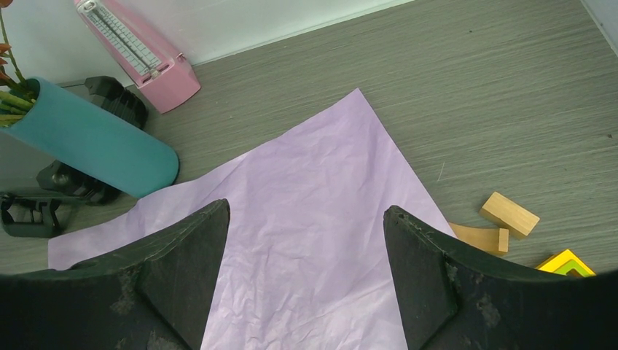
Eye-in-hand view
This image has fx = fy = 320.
Please find the distance between the tall teal-blue cylindrical vase at pixel [67, 127] and the gripper's fingertips. Tell me briefly. 0.366 m, roughly.
